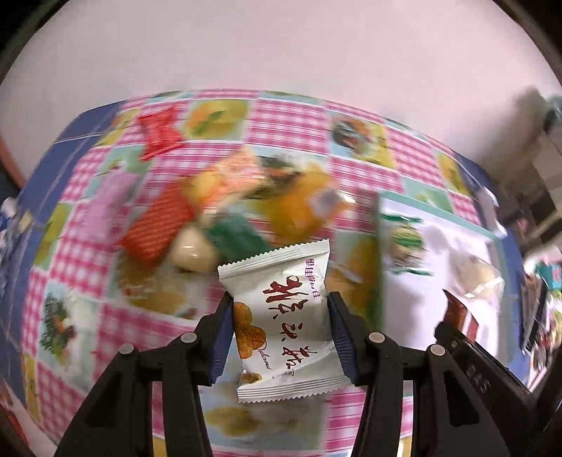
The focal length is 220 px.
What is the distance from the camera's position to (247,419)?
14.4 centimetres

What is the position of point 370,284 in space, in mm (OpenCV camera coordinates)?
(97, 47, 216)

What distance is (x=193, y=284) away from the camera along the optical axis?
197 mm

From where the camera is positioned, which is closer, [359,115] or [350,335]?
[350,335]

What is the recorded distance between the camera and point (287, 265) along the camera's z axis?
0.372 feet

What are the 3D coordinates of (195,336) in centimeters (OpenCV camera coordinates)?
(-3.3, 3.8, 7.5)

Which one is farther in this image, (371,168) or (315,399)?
(371,168)

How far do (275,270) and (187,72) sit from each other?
45.5cm

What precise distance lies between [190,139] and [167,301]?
0.782ft

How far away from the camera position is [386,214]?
0.25m

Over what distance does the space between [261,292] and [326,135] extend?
29.7 cm

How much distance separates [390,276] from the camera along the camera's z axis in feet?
0.72

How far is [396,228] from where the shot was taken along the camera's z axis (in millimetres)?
226

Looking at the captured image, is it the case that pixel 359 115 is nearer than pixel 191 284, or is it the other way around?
pixel 191 284

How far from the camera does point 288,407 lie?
0.15 m

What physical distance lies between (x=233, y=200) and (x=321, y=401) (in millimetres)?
219

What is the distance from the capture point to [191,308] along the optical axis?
0.611 ft

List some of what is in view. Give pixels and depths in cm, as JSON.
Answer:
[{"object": "pink packet", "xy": [109, 200], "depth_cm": 19.1}, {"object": "white snack packet", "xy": [285, 316], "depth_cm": 10.4}, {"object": "orange packet", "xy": [302, 204], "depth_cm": 20.0}, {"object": "green packet", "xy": [235, 236], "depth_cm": 19.6}, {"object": "pale jelly cup", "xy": [193, 250], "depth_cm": 18.0}, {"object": "red packet", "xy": [158, 225], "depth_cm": 20.8}]
